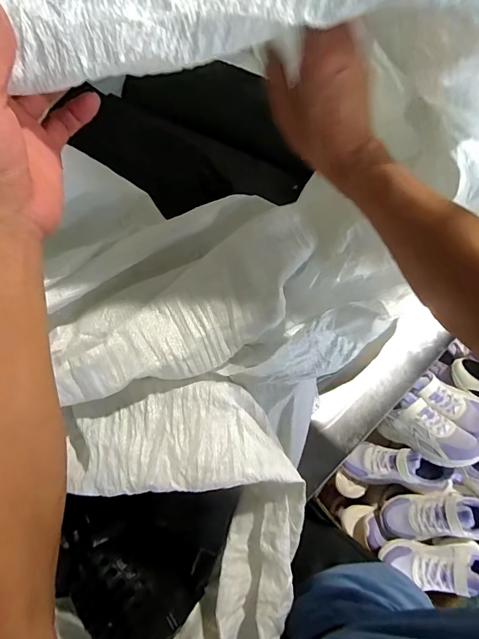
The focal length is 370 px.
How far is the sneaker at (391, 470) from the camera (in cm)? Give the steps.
Opposite edges: (341, 464), (453, 482)
Actual span across the line of sight ≈ 26.5 cm
Span in pixels = √((453 - 341)² + (482 - 464)²) = 113 px
Distance from the camera = focal length · actual span / span in pixels = 370 · 26.5 / 113 = 86.8 cm
